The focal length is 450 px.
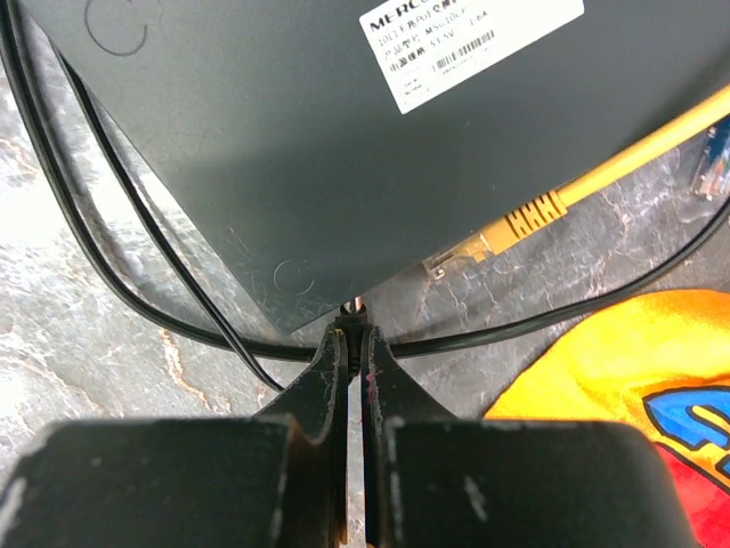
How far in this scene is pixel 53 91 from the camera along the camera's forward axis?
0.110 m

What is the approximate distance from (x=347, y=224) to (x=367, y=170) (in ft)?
0.046

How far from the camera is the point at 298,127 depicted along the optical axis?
0.323 ft

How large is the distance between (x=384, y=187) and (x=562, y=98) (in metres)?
0.046

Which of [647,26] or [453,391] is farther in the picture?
[453,391]

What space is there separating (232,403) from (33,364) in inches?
2.47

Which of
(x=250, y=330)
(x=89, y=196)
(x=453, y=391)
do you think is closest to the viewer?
(x=89, y=196)

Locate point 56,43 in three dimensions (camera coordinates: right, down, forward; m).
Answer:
(-0.059, -0.045, 0.085)

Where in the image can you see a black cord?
[153, 228]

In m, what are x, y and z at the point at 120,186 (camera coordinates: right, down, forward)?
(-0.067, -0.024, 0.122)

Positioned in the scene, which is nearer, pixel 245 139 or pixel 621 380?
pixel 245 139

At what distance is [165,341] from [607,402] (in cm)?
16.9

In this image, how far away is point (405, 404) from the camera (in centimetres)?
8.4

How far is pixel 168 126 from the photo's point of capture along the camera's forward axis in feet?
0.311

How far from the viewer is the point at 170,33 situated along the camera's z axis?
8.8 cm

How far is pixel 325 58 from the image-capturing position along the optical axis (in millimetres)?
93

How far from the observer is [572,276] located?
0.161m

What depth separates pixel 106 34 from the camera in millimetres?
86
